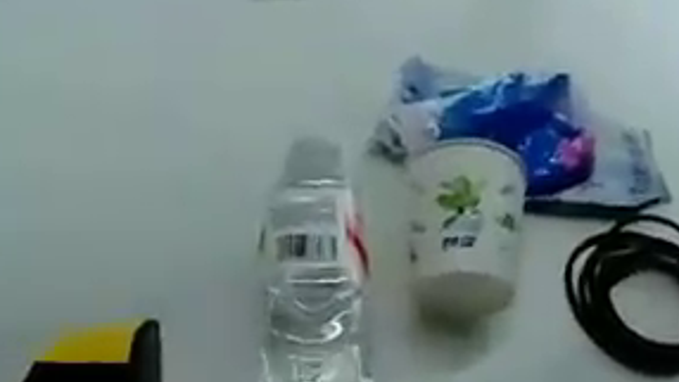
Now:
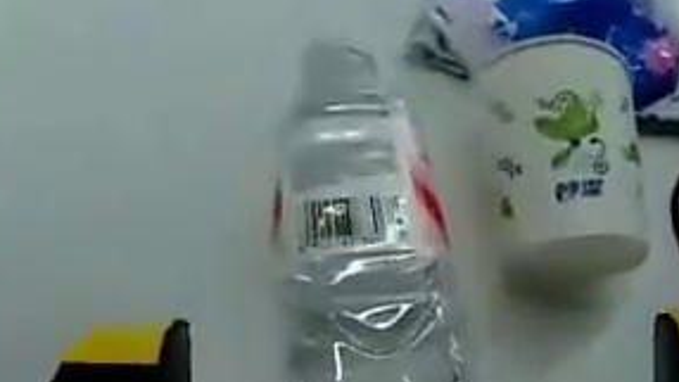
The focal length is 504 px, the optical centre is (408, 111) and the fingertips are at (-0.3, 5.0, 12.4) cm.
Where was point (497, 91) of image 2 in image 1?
[418, 175]
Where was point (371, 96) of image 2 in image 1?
[332, 175]
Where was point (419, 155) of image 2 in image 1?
[354, 214]
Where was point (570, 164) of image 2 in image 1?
[455, 226]
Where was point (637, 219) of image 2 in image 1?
[501, 266]
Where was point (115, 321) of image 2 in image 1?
[103, 321]
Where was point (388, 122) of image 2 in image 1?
[337, 191]
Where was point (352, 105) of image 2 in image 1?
[317, 181]
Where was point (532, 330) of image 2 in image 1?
[430, 344]
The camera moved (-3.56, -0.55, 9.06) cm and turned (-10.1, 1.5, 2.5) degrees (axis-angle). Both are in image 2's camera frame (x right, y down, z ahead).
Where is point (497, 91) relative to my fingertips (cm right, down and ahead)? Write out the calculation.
Match in image 1: (418, 175)
Lens distortion: small
Without the rotation = (418, 175) rotated by (10.1, -1.5, -2.5) degrees = (406, 86)
Disparity in x = 406 - 497 = -91 px
Pixels from centre = 406 - 408 = -2 px
Depth = (focal length * move right - pixels from centre * move ahead) / disparity = (504 * (-3.56) - (-2) * 9.06) / (-91) = (-1794.24 - (-18.12)) / (-91) = -1776.12 / (-91) = 19.5 cm
Right of the camera = (x - centre x) * depth / focal length = (497 - 408) * 19.5 / 504 = 3.4 cm
Down from the camera = (y - centre y) * depth / focal length = (91 - 111) * 19.5 / 504 = -0.8 cm
From the fingertips = (right, down, depth) - fingertips = (3.4, -0.8, 19.5) - (-0.3, 5.0, 12.4) = (3.7, -5.8, 7.1) cm
Between the fingers? no
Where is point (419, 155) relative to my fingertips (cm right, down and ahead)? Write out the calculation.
Match in image 1: (354, 214)
Lens distortion: small
Without the rotation = (354, 214) rotated by (10.1, -1.5, -2.5) degrees = (344, 126)
Disparity in x = 344 - 419 = -75 px
Pixels from centre = 344 - 408 = -64 px
Depth = (focal length * move right - pixels from centre * move ahead) / disparity = (504 * (-3.56) - (-64) * 9.06) / (-75) = (-1794.24 - (-579.84)) / (-75) = -1214.4 / (-75) = 16.2 cm
Right of the camera = (x - centre x) * depth / focal length = (419 - 408) * 16.2 / 504 = 0.4 cm
Down from the camera = (y - centre y) * depth / focal length = (155 - 111) * 16.2 / 504 = 1.4 cm
From the fingertips = (right, down, depth) - fingertips = (0.4, 1.4, 16.2) - (-0.3, 5.0, 12.4) = (0.7, -3.6, 3.8) cm
Between the fingers? no
